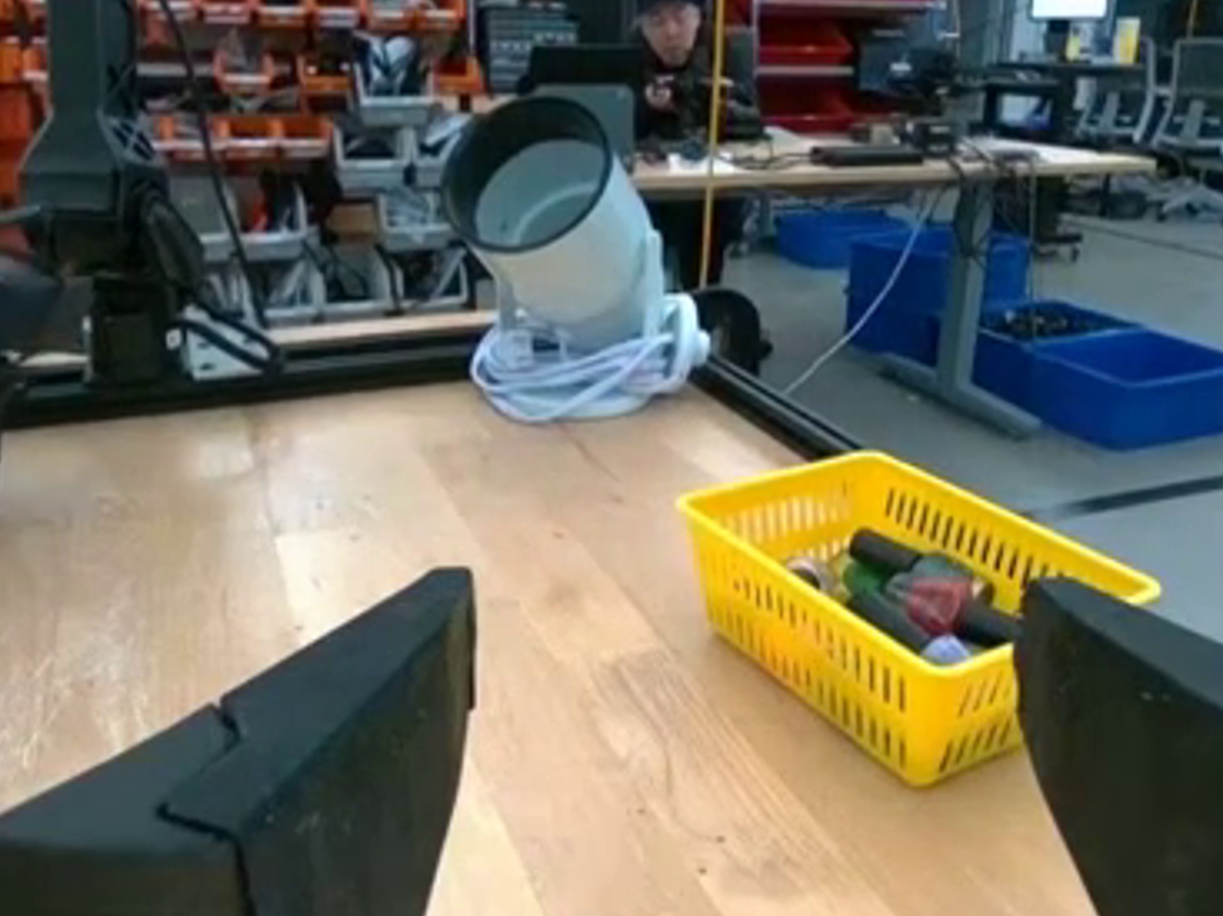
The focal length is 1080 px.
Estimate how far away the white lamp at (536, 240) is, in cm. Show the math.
Physical span ≈ 20.0 cm
Opposite edges: (482, 119), (615, 413)
Span in the image = √((615 - 482)² + (413 - 119)²) = 323 px
Depth = focal length · physical span / span in the image = 1080 · 20.0 / 323 = 66.9 cm
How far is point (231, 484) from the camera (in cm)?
58.8
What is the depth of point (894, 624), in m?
0.404
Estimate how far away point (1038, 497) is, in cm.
251.6
